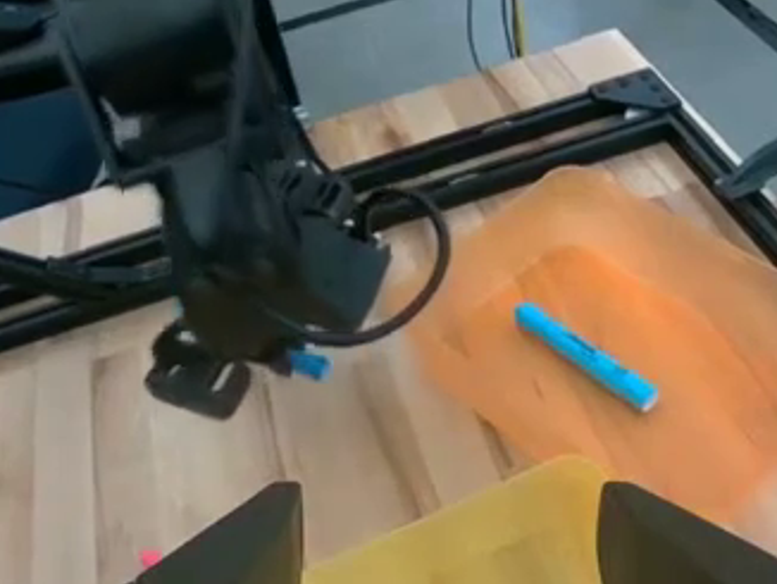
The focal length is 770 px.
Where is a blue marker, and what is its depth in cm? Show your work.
Position in the image: (625, 387)
Opposite edges: (515, 309), (655, 405)
Apparent size = √((655 − 515)² + (405 − 309)²) = 170 px
Physical size ≈ 12.1 cm
Distance = focal length × physical size ÷ apparent size = 770 × 12.1 ÷ 170 = 54.8 cm
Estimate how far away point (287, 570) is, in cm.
8.9
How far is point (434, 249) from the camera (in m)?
0.637
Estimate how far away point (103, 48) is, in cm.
31.4
